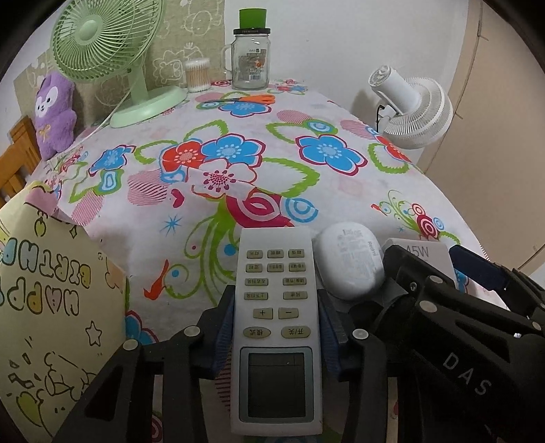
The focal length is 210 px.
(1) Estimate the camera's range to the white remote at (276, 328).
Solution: ~9.3 centimeters
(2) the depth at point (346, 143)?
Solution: ~24.7 centimeters
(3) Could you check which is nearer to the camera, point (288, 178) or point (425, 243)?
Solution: point (425, 243)
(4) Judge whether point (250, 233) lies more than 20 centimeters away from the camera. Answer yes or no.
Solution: no
